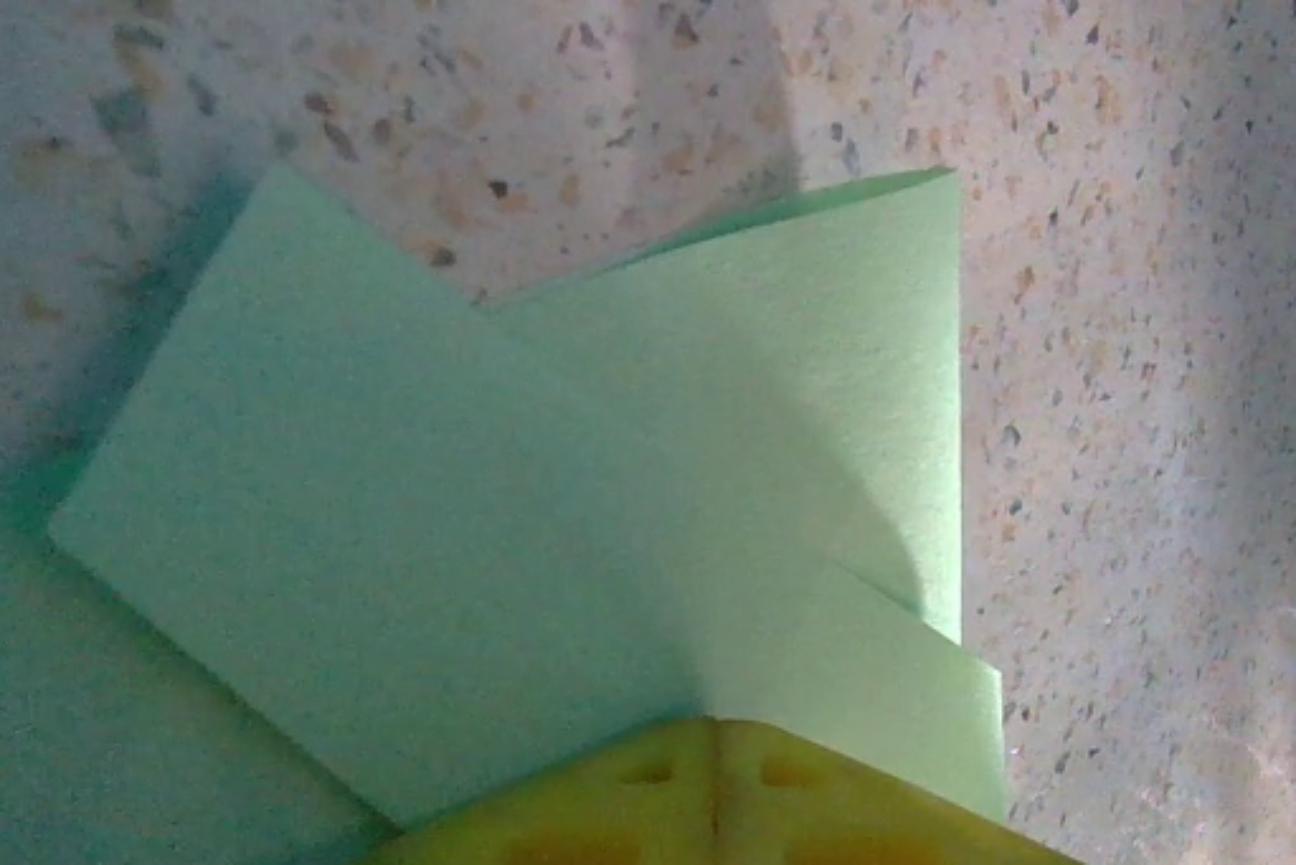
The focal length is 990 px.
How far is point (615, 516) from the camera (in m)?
0.08
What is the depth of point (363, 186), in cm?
6.1
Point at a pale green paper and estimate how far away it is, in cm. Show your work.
Position in the image: (455, 579)
Opposite edges: (405, 824), (666, 449)
Size in the image = sqrt((666 - 405)^2 + (824 - 449)^2) = 457 px
Real size ≈ 3.4 cm
Distance = focal length * real size / size in the image = 990 * 3.4 / 457 = 7.4 cm
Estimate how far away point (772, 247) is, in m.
0.09
